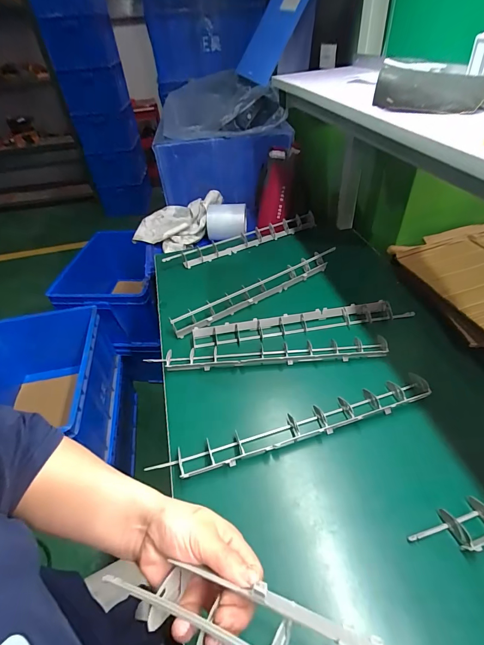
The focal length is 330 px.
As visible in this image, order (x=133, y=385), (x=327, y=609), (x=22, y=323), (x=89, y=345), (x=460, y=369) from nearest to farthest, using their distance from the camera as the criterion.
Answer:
(x=327, y=609) → (x=460, y=369) → (x=89, y=345) → (x=22, y=323) → (x=133, y=385)

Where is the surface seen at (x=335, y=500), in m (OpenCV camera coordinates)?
(0.136, 0.259, 0.474)

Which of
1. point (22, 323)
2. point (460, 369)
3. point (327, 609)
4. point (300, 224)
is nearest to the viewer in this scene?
point (327, 609)

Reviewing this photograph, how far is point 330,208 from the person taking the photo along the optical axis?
1096 millimetres

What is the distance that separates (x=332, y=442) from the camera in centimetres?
52.4

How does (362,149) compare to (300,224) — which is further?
(300,224)

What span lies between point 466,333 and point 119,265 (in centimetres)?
174.0

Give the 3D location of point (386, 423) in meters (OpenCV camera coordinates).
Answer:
(0.236, 0.166, 0.534)

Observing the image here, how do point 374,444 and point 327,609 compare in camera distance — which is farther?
point 374,444

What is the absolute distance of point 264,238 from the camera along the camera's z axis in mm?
976

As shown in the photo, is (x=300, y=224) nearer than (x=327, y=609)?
No

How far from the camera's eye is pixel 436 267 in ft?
2.442

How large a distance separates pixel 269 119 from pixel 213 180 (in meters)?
0.341

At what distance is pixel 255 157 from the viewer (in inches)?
46.70

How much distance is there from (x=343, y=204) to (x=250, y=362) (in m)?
0.611

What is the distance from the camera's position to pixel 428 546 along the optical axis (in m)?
0.417

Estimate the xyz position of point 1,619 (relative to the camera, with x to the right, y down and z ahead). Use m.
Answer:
(-0.133, 0.164, 0.180)

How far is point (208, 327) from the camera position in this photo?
70.5cm

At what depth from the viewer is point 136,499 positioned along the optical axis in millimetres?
298

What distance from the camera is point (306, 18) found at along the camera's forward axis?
75.6 centimetres

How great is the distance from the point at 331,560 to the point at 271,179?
104.8cm

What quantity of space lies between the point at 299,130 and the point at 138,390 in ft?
4.577
